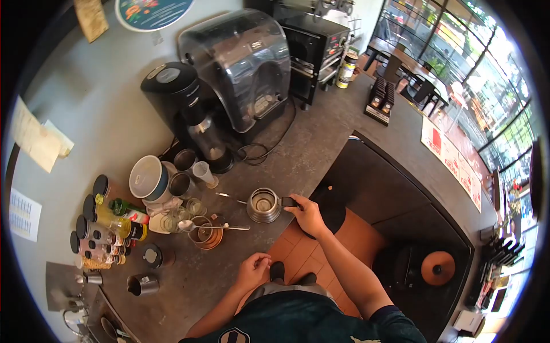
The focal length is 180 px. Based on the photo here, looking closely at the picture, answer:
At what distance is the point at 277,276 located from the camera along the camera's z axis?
47.35 inches

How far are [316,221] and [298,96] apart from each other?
580 mm

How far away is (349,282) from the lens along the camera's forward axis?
339 millimetres

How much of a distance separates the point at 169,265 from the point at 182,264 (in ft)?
0.179

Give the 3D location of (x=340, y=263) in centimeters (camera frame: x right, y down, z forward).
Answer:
(16.1, 20.8, 37.5)

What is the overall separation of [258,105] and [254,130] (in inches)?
4.49

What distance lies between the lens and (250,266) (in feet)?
1.426

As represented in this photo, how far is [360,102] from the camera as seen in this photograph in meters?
0.784

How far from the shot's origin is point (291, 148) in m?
0.682

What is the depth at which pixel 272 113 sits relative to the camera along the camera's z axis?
705mm

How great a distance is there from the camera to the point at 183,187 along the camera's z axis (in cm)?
48.4

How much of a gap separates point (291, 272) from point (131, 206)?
1.165 metres

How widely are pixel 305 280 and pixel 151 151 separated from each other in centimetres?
131.6

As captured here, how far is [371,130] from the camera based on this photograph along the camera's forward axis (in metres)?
0.721

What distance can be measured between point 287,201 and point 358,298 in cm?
32.6

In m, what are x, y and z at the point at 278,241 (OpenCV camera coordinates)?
(0.031, 0.491, 1.312)

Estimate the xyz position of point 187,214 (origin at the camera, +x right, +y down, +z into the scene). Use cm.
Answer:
(-28.1, 11.6, 51.2)

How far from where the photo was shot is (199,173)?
519 mm
